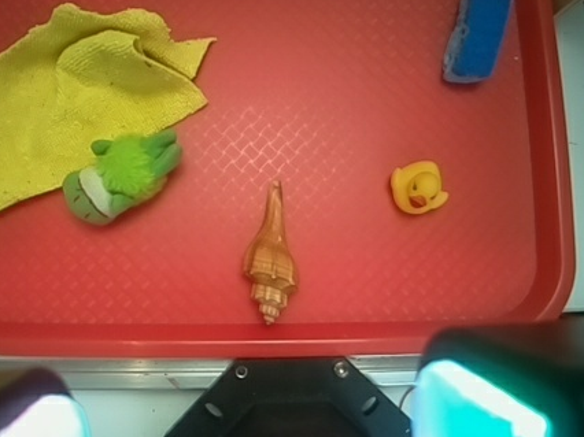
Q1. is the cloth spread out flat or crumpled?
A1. it's crumpled, with some folds in it.

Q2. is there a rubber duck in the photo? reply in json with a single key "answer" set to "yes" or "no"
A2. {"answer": "yes"}

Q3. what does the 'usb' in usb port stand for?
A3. universal serial bus

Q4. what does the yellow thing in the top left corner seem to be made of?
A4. it seems to be made of soft fabric, like a cleaning cloth.

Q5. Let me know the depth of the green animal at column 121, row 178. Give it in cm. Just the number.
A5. 25.0

